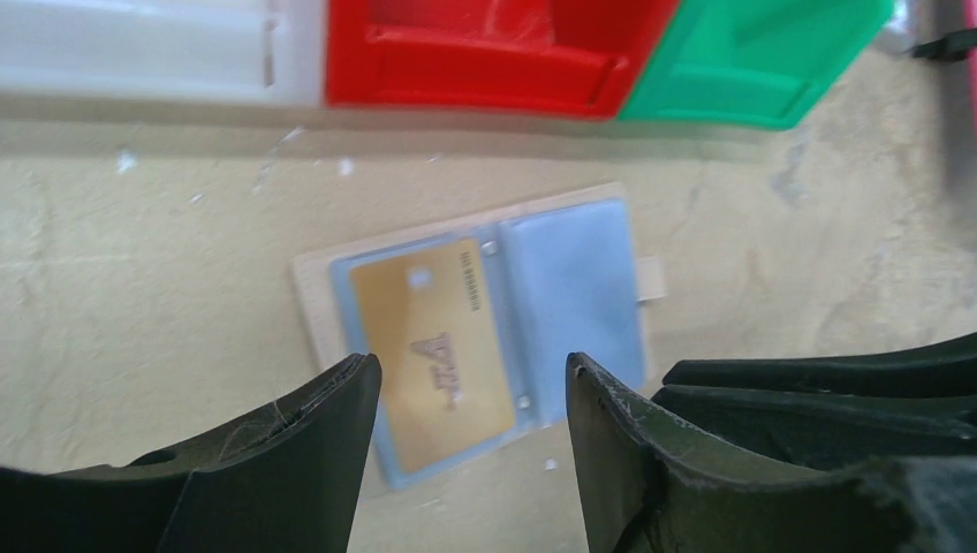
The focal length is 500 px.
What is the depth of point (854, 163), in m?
0.340
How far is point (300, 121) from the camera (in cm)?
18.5
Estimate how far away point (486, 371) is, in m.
0.217
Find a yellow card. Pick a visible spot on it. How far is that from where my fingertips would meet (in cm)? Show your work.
Where the fingertips would meet: at (469, 365), depth ≈ 14.8 cm
Yellow card: at (422, 293), depth ≈ 20.7 cm
Forward = object depth - fingertip depth = 20.7 - 14.8 = 5.9 cm
Right of the fingertips ≈ -2.3 cm
Down from the fingertips ≈ -2.0 cm
Total distance = sqrt(forward^2 + right^2 + down^2) = sqrt(5.9^2 + (-2.3)^2 + (-2.0)^2) = 6.6 cm
